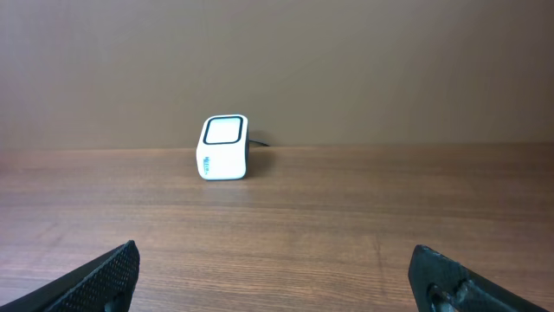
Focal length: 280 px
What's the depth to the point at (x=499, y=50)?
[A] 0.494m [B] 0.307m
Answer:
A
What's the depth to the point at (x=42, y=101)?
[A] 0.310m [B] 0.981m [C] 0.668m [D] 0.455m
Answer:
C
What's the depth to the point at (x=293, y=197)?
[A] 0.233m [B] 0.453m [C] 0.120m
Answer:
B
What's the depth to the point at (x=270, y=154)?
[A] 0.602m [B] 0.281m
Answer:
A
What's the depth to the point at (x=94, y=95)?
[A] 1.179m [B] 0.642m [C] 0.350m [D] 2.164m
Answer:
B
